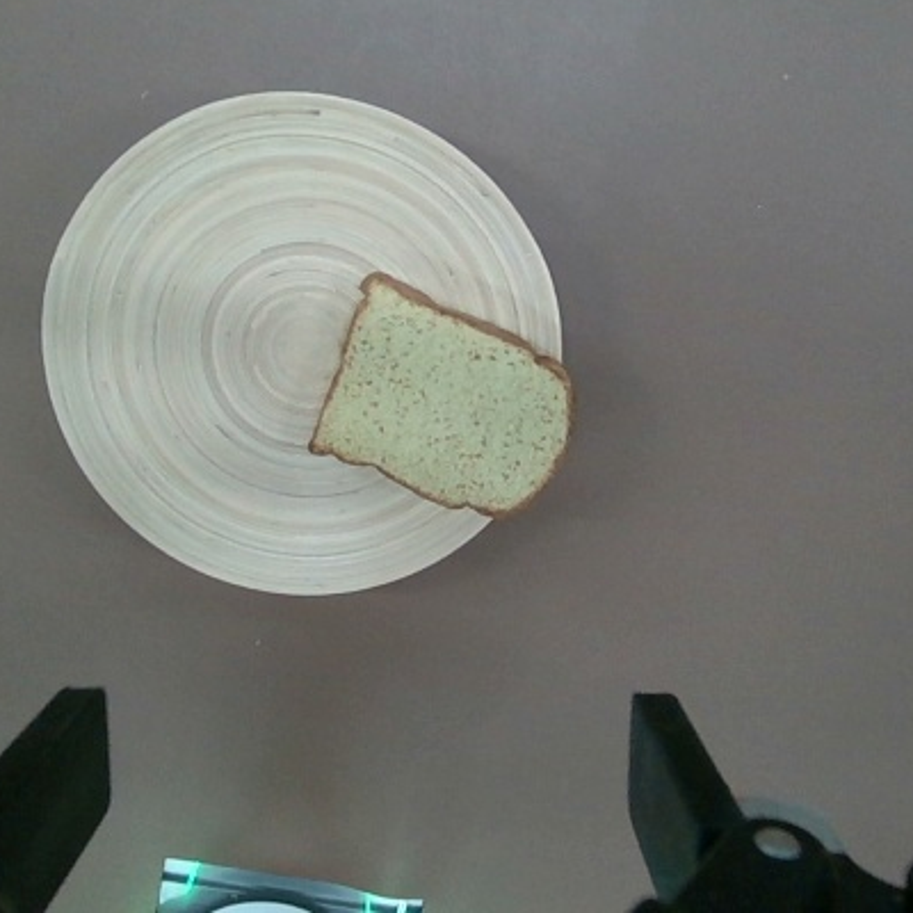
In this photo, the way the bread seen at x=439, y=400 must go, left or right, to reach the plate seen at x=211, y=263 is left.
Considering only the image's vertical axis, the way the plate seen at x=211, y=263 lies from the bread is up.
